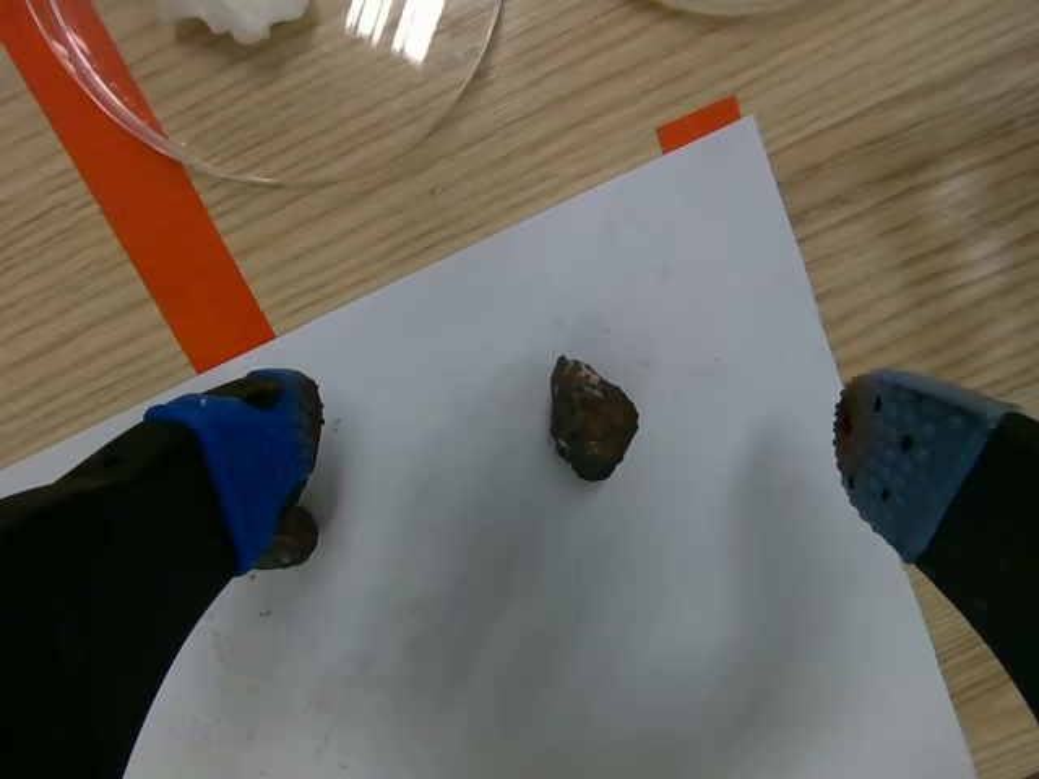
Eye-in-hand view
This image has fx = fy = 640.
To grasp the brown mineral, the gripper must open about 19 mm.
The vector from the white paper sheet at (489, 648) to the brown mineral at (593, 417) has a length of 72 mm.
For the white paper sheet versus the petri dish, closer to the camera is the petri dish.
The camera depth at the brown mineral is 134 mm.
